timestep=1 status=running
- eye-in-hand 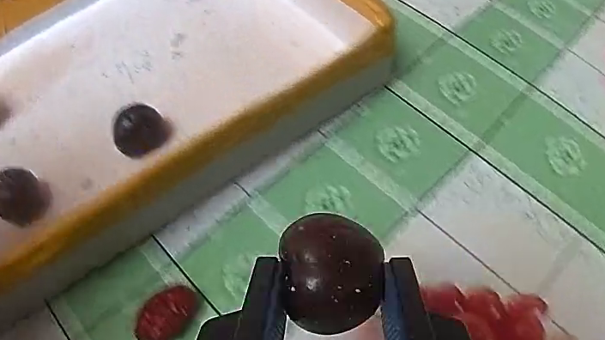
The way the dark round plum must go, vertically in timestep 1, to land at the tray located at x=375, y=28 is up.
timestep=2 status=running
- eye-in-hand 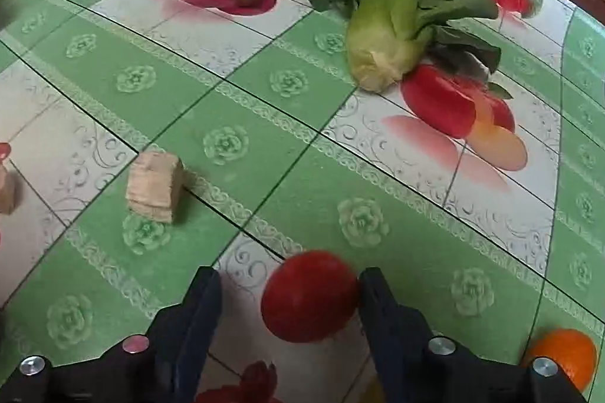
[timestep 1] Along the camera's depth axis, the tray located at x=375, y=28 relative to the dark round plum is farther.
